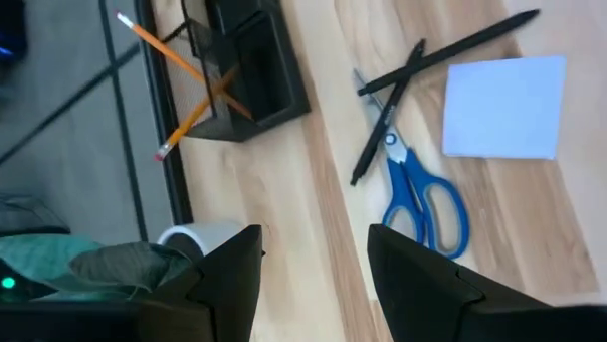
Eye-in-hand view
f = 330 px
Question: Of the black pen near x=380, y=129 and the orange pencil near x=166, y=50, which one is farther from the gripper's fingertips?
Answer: orange pencil

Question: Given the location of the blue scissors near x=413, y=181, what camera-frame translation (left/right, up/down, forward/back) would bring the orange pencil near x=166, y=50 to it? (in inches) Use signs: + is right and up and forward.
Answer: 9.3, -5.2, -1.5

